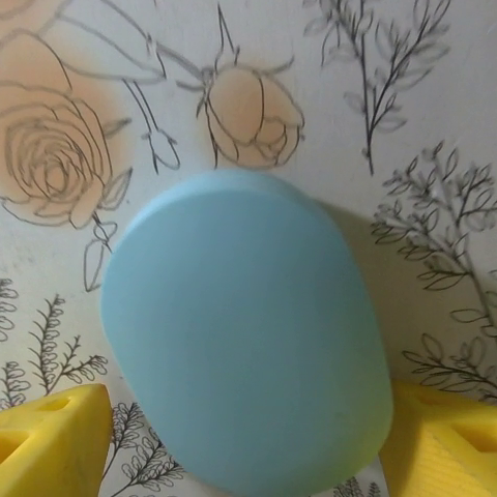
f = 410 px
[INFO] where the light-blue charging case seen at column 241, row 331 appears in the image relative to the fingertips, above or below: Above
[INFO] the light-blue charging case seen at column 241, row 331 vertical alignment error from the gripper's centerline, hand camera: Up by 3 cm
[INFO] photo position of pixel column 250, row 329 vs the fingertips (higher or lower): Higher
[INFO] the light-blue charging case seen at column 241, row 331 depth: 7 cm
